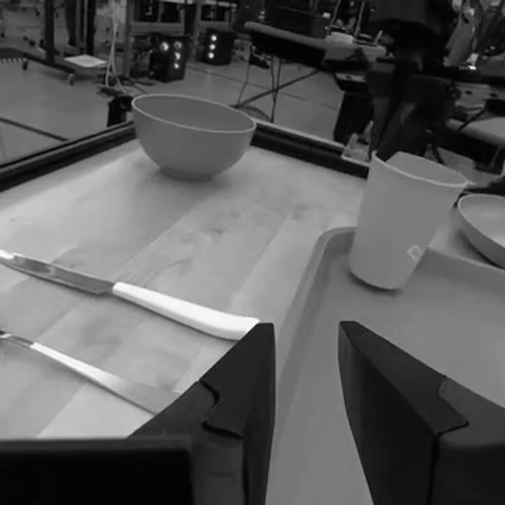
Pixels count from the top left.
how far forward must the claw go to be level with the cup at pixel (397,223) 10.7 inches
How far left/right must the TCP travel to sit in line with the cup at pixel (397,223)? right: 4.1 inches
